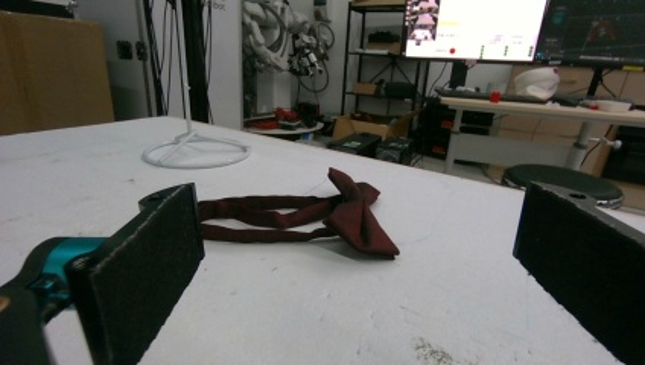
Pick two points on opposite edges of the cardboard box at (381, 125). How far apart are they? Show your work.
Actual size ≈ 61.5 cm
Edge pixels: (335, 127), (408, 125)
Size in the image = sqrt((408 - 335)^2 + (127 - 125)^2) = 73 px
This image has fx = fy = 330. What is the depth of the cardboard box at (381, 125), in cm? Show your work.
Depth = focal length * actual size / size in the image = 330 * 61.5 / 73 = 278.0 cm
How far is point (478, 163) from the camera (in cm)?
272.0
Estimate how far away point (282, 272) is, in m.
0.217
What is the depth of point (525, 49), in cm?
149.0
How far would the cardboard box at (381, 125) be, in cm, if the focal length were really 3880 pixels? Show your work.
Depth = focal length * actual size / size in the image = 3880 * 61.5 / 73 = 3268.8 cm
